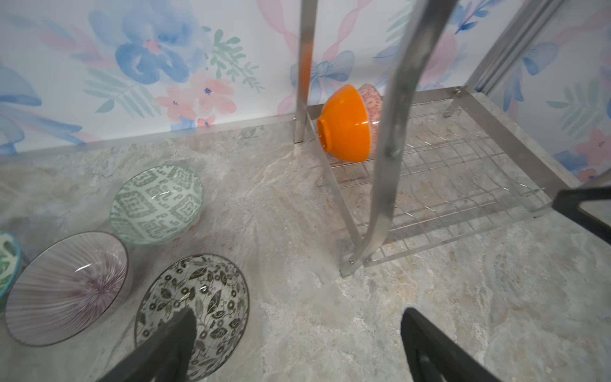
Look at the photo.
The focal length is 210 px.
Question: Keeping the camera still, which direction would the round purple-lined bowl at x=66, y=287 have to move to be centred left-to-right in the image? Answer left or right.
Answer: right

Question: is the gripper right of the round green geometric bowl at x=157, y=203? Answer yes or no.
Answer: yes

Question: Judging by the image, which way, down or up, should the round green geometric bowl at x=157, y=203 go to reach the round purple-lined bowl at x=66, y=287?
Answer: down

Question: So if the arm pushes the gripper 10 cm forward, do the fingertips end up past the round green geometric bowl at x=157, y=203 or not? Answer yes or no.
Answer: no

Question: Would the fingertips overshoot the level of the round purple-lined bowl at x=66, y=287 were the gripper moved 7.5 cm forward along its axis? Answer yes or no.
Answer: no

